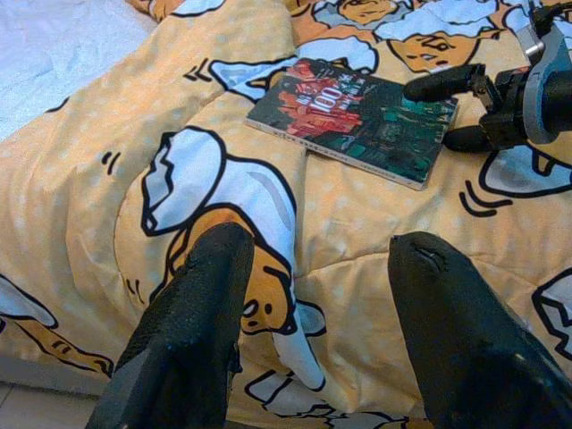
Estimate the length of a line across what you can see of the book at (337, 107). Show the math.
True span ≈ 20.7 cm
Edges: (275, 84), (440, 146)
Span in the image = √((440 − 275)² + (146 − 84)²) = 176 px
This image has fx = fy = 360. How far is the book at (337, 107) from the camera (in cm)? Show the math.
Depth = focal length × true span / span in the image = 360 × 20.7 / 176 = 42.3 cm
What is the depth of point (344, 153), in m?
0.383
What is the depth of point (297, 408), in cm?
47.5
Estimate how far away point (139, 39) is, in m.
0.641
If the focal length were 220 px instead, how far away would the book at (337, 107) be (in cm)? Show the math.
Depth = focal length × true span / span in the image = 220 × 20.7 / 176 = 25.9 cm
